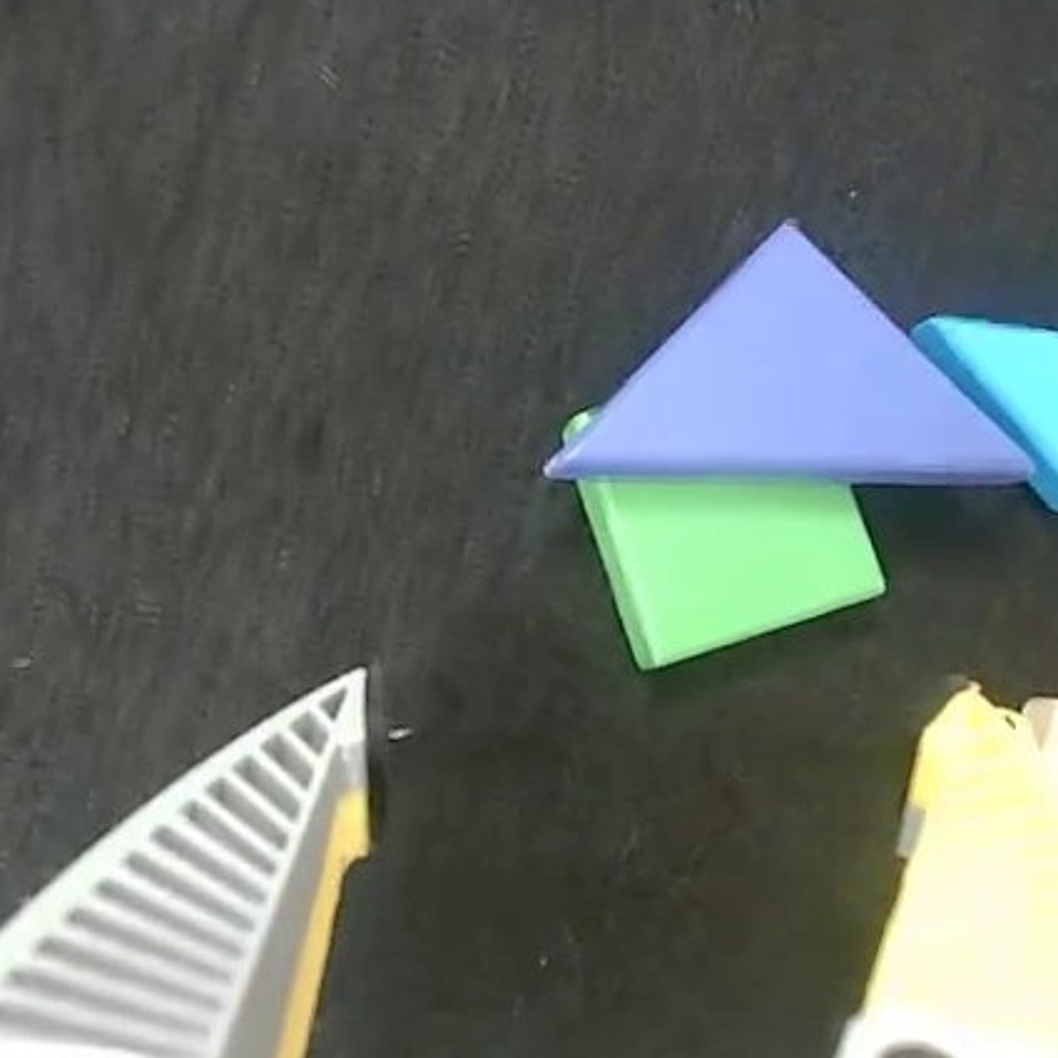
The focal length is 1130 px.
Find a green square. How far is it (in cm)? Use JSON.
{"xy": [730, 566], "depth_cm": 15.0}
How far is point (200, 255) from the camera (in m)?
0.159
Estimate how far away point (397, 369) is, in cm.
16.0
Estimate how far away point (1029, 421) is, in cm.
15.8
